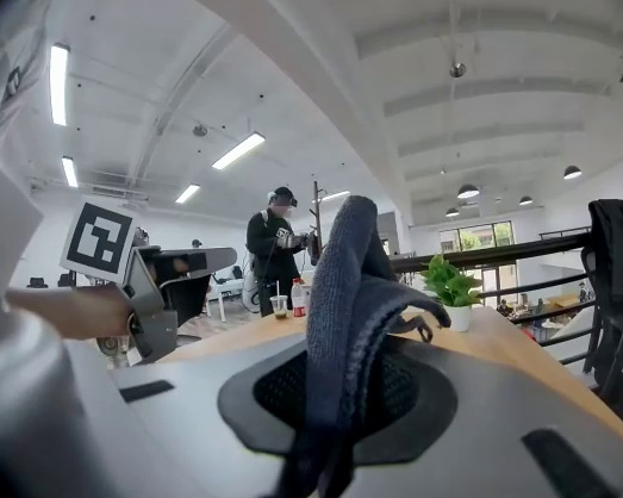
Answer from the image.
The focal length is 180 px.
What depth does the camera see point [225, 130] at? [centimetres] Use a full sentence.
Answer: Point [225, 130] lies at roughly 305.3cm from the camera.
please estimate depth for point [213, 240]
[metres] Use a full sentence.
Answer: In camera coordinates, point [213, 240] has a depth of 5.717m.
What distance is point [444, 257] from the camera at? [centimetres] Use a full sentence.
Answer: The range from the camera to point [444, 257] is 76.2cm.
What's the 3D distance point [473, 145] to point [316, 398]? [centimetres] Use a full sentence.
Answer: In the real scene, point [473, 145] and point [316, 398] are separated by 575.7cm, point to point.
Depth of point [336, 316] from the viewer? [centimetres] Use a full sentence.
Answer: Point [336, 316] sits 7.8cm from the camera.
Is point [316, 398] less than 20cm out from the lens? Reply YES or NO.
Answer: YES
